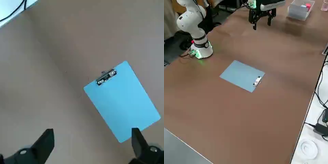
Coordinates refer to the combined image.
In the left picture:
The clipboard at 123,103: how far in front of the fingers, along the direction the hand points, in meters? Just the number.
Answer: 0.425
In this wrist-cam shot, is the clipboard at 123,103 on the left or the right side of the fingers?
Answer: right
